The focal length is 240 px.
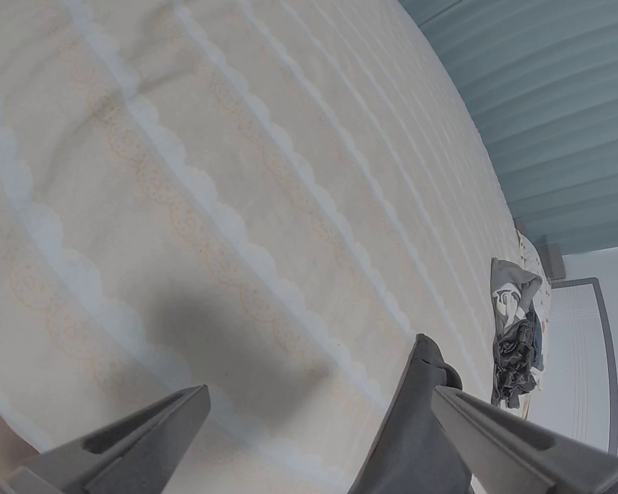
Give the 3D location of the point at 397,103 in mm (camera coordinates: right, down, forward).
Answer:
(134, -223, 337)

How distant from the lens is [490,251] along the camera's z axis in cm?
53.7

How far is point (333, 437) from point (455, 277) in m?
0.294

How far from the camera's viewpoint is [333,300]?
0.173m

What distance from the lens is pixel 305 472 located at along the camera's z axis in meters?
0.121

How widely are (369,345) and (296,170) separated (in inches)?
5.88

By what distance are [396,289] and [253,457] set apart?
0.183 meters

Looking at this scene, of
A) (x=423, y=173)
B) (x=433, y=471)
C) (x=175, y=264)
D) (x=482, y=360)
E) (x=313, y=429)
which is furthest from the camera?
(x=482, y=360)

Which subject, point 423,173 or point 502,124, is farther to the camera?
point 502,124

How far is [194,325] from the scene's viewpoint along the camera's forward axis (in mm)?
111

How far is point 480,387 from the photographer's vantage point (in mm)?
353

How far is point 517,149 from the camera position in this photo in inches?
43.47

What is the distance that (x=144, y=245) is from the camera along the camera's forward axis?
4.15 inches

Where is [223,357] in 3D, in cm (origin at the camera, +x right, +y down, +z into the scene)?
(-4.5, 5.7, 11.6)

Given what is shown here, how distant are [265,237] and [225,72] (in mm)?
129

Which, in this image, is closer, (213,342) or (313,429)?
(213,342)

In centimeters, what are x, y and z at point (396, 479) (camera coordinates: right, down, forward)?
(7.4, 19.7, 14.6)

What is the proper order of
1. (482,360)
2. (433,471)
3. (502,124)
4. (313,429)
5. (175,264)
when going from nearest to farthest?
(175,264) → (313,429) → (433,471) → (482,360) → (502,124)

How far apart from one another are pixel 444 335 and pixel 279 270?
0.825 feet

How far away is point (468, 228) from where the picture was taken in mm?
430

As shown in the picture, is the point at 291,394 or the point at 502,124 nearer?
the point at 291,394

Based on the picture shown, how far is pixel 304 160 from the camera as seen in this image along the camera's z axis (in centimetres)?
18.6

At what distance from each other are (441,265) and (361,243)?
17.2 cm
